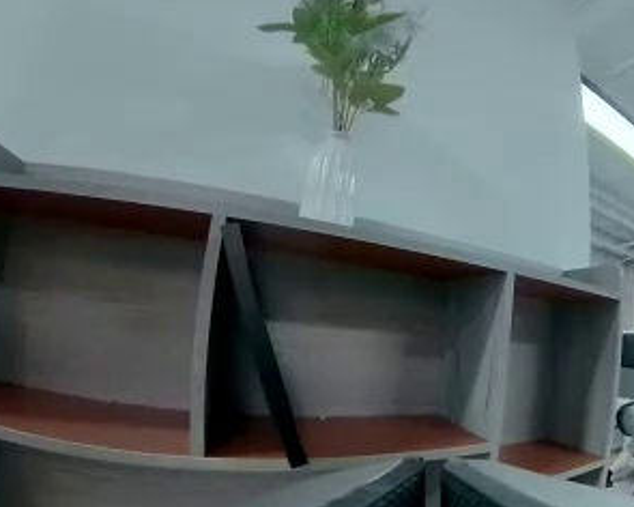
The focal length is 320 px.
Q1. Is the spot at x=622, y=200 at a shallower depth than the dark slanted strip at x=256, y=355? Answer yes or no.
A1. No

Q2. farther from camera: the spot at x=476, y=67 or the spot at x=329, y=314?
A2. In this photo, of the spot at x=476, y=67 and the spot at x=329, y=314, the more distant one is the spot at x=476, y=67.

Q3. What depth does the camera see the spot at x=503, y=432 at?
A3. From the lens, the spot at x=503, y=432 is about 421 millimeters away.

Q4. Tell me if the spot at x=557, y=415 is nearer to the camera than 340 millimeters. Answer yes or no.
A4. No

